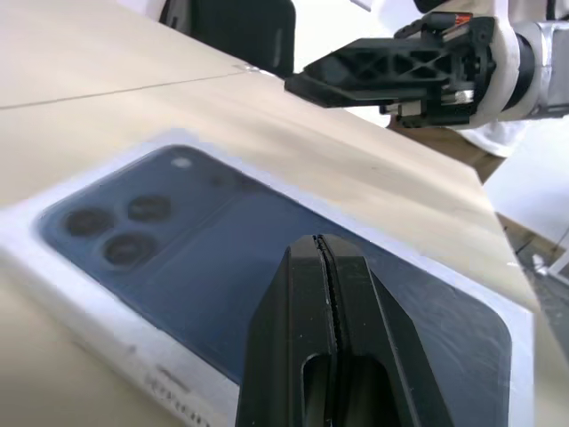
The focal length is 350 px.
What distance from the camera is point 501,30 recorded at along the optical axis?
0.579ft

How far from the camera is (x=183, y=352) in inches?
3.97

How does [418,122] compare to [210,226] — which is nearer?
[210,226]

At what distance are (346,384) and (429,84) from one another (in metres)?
0.166

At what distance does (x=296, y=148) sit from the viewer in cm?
38.1

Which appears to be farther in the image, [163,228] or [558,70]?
[558,70]

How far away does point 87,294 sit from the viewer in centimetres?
11.0

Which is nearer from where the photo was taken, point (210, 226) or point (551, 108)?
point (210, 226)

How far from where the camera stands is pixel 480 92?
0.187 meters

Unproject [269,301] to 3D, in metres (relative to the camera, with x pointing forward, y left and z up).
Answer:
(0.067, 0.003, -0.017)

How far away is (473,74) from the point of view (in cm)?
18.1

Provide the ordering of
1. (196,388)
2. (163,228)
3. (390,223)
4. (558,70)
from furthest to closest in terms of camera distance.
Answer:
(390,223), (558,70), (163,228), (196,388)

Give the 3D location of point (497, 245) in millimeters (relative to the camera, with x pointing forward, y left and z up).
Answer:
(368, -227, -32)

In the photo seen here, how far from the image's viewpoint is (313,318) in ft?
0.199

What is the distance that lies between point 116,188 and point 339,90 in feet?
0.368

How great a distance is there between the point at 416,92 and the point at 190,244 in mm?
137

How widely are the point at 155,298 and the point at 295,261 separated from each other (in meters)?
0.059

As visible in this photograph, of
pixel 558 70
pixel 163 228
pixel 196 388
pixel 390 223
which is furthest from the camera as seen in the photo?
pixel 390 223

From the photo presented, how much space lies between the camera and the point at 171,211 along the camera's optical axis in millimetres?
140

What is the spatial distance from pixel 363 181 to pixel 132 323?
0.307 metres

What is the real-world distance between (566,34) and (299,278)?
230mm

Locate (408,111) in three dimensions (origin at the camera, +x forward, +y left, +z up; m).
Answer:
(0.195, -0.070, 0.058)

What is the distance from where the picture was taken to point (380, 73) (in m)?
0.173
